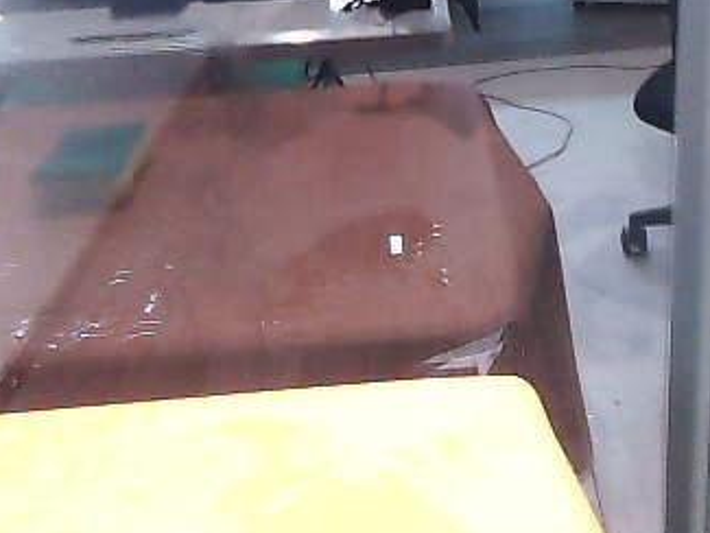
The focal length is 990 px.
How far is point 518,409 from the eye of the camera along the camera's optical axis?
0.490 metres

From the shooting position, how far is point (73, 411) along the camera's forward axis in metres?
0.529

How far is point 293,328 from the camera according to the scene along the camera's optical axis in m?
0.593

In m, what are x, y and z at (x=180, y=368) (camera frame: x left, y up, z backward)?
(0.098, -0.057, -0.574)

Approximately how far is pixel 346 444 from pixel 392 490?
4.2 centimetres

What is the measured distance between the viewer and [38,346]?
0.607 m

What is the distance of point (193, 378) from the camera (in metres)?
0.568

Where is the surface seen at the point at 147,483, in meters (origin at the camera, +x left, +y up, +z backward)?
(0.095, -0.100, -0.470)

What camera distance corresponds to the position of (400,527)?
1.389 feet

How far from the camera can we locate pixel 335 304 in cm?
61.3

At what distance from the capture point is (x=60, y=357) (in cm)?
59.4

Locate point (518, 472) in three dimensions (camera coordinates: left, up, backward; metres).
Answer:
(-0.074, -0.093, -0.447)

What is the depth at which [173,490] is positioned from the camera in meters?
0.463
